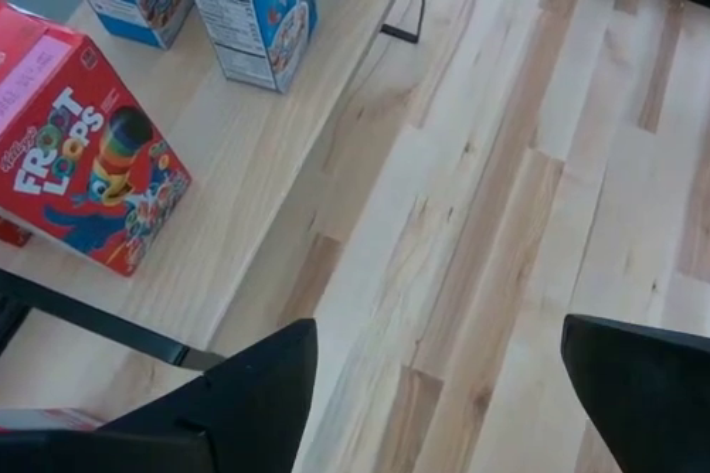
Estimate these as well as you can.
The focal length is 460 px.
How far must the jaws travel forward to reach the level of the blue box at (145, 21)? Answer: Looks like 23.0 cm.
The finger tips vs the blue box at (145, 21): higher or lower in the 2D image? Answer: In the 2D image, the finger tips appear lower than the blue box at (145, 21).
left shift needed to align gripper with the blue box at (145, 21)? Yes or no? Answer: Yes
